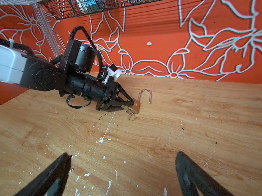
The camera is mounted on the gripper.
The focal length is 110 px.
<question>In the direction the gripper is pointing, how far off is the key seen at (129, 112) (meters)?</question>
<answer>Around 0.235 m to go.</answer>
<question>Which way, and how far, should the hand shift sideways to be centered on the key seen at (129, 112) (meters)?</question>
<answer>For the key seen at (129, 112): 0.025 m to the right.</answer>
